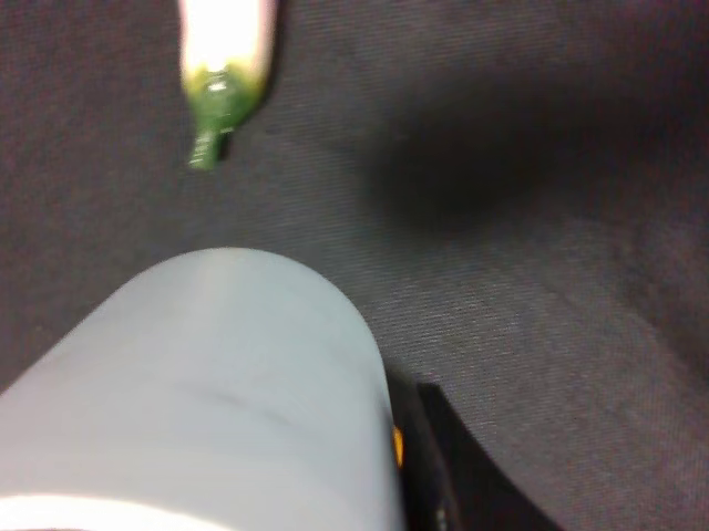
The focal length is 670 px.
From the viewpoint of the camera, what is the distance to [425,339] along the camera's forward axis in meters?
0.298

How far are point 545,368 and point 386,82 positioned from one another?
0.143 m

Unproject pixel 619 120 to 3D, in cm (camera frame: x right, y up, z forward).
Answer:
(11.0, 5.8, 28.0)

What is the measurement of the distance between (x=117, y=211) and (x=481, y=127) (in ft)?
0.516

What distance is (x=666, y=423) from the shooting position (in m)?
0.305

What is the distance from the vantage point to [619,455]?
1.011 ft

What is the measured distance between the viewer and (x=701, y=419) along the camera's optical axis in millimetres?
305

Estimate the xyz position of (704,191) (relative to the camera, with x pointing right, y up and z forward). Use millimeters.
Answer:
(147, 29, 285)

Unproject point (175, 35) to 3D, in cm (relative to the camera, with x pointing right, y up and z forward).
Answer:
(-7.2, 9.1, 27.4)

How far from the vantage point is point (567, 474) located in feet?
1.017

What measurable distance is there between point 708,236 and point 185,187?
0.223 meters

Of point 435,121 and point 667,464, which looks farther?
point 667,464

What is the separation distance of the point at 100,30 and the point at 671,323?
26.9cm

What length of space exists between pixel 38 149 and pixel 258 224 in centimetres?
9.5

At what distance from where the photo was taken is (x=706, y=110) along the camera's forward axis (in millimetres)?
279

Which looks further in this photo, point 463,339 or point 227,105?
point 463,339

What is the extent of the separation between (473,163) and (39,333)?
20.2cm

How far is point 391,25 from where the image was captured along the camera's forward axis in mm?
272

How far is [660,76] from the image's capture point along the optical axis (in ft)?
0.907

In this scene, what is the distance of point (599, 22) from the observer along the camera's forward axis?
0.893ft
